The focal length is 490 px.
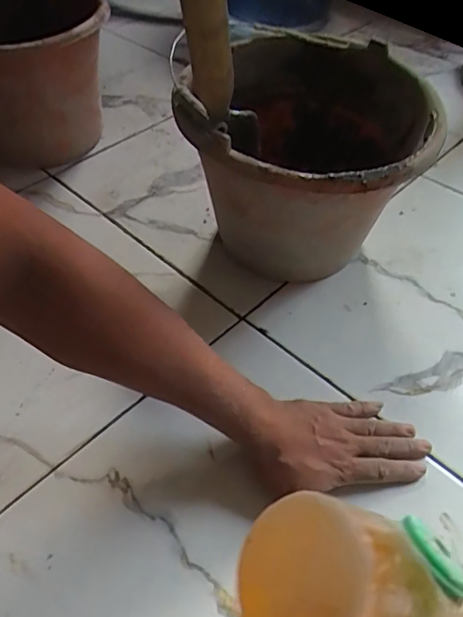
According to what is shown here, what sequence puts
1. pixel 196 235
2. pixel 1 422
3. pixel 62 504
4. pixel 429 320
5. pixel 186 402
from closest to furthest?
pixel 186 402 → pixel 62 504 → pixel 1 422 → pixel 429 320 → pixel 196 235

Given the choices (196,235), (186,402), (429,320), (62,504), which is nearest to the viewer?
(186,402)

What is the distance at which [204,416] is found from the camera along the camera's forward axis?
1.330 ft

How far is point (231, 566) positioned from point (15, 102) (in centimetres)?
65.1

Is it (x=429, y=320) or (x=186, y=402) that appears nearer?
(x=186, y=402)

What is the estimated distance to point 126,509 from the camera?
0.433 meters

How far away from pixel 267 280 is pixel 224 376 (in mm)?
251

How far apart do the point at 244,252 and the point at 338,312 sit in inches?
5.44

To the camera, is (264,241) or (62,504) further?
(264,241)

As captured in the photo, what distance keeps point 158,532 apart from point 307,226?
321mm

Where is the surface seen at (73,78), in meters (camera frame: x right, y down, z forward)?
(-0.225, -0.329, 0.704)

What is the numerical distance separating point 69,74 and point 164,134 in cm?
20.4

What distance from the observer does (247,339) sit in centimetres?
56.6

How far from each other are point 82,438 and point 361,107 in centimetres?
46.5

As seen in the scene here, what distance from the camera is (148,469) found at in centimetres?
46.1

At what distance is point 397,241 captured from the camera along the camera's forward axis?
25.85 inches

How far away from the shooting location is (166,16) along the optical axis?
1.243 m

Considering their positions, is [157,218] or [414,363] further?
[157,218]

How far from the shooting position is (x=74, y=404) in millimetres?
496

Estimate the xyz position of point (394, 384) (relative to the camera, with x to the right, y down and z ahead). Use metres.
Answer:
(0.170, 0.080, 0.515)

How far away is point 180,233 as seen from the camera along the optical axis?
681 millimetres

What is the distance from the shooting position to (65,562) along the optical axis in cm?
40.7

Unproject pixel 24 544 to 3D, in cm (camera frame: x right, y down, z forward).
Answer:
(-17.4, 19.8, 41.4)
